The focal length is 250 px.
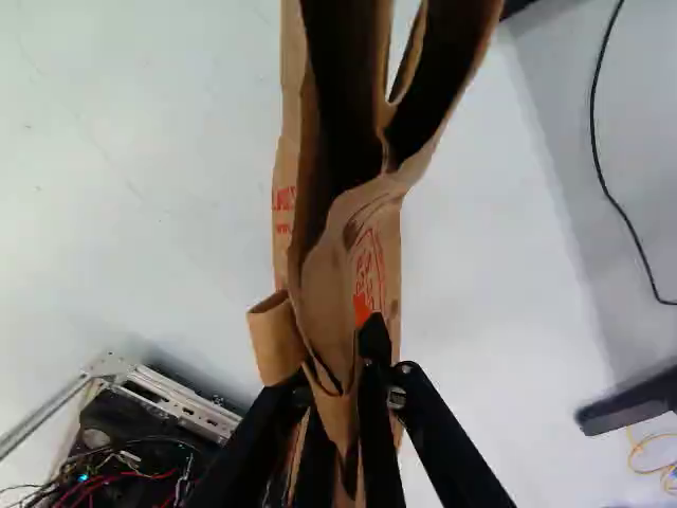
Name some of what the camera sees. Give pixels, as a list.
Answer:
- bag (366, 228)

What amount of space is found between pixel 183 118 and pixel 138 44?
10.9cm

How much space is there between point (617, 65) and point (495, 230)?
29.7cm

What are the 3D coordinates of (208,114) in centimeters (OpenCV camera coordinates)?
(-21.1, -22.5, 37.8)

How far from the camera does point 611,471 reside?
0.691 m

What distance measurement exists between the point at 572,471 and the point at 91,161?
1.318 m

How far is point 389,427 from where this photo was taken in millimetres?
100

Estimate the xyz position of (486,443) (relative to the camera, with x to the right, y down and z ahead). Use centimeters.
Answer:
(34.7, 45.4, 62.9)

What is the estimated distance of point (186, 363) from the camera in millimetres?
532

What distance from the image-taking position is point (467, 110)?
1.255 ft

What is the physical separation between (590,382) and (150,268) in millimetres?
968

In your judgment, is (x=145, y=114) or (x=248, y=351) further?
(x=248, y=351)

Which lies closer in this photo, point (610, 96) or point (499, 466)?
point (610, 96)

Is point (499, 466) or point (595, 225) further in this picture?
point (499, 466)

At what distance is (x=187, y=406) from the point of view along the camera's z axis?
48.7cm

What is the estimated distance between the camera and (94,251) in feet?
1.467

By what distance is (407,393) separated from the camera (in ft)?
0.380

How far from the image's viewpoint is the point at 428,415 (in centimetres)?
10.2
